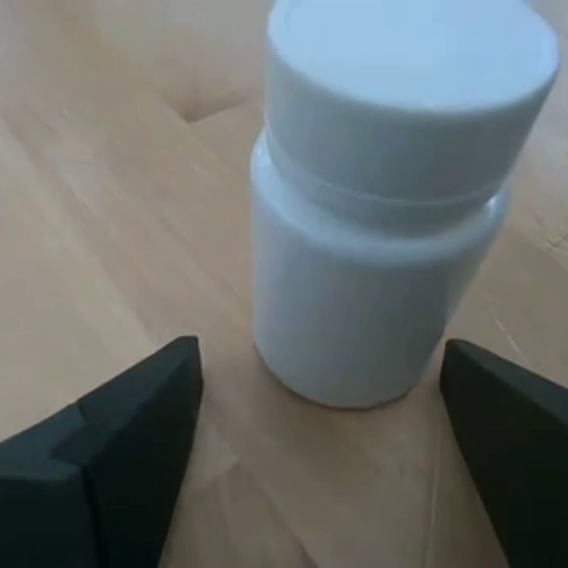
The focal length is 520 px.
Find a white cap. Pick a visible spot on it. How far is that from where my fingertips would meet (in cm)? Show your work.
Where the fingertips would meet: pixel (329, 375), depth ≈ 10.9 cm
White cap: pixel (409, 79), depth ≈ 5.8 cm
Forward = object depth - fingertip depth = 5.8 - 10.9 = -5.1 cm
Right of the fingertips ≈ 0.4 cm
Down from the fingertips ≈ -4.2 cm
Distance = sqrt(forward^2 + right^2 + down^2) = sqrt((-5.1)^2 + 0.4^2 + (-4.2)^2) = 6.6 cm
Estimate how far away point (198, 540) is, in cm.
9.3
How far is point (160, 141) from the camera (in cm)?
17.0
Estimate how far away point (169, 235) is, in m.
0.142
